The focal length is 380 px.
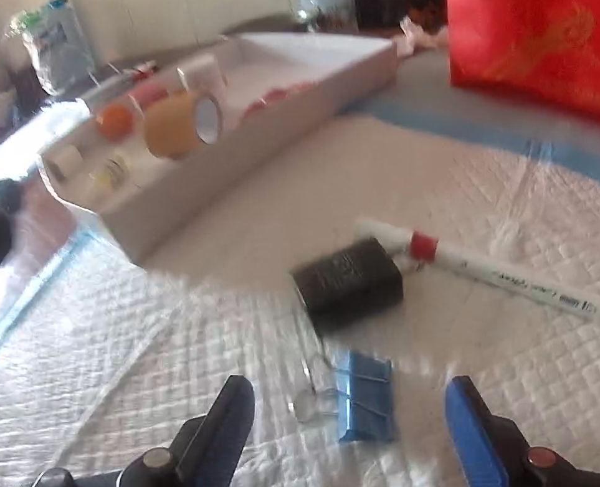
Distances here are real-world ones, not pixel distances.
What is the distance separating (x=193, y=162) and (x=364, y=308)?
13.6cm

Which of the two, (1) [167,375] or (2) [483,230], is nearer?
(1) [167,375]

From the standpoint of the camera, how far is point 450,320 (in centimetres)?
15.2

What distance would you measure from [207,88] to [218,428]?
0.306 metres

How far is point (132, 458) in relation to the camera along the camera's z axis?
135mm

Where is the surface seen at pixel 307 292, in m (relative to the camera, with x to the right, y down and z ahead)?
(0.003, 0.020, 0.154)

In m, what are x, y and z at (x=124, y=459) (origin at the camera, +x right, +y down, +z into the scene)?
(-0.080, 0.090, 0.135)

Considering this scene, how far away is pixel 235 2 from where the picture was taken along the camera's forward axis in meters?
0.901

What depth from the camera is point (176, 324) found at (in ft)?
0.600

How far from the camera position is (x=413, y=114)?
28.7 cm

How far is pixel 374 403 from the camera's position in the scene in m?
0.126

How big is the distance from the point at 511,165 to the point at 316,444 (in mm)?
206

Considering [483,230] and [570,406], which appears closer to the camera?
[570,406]

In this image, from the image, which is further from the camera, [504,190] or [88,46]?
[88,46]

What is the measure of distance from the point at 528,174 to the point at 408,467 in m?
0.191

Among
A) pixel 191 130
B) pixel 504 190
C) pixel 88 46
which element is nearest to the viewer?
pixel 504 190

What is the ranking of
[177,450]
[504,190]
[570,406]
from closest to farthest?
[177,450] → [570,406] → [504,190]

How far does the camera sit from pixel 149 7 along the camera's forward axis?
107.8 centimetres

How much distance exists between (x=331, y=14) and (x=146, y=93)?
32.4 centimetres

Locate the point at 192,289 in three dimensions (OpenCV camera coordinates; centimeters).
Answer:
(-5.7, 2.3, 19.7)

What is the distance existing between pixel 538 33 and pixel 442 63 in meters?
0.159

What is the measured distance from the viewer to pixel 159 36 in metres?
1.150

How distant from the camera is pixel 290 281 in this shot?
187 millimetres
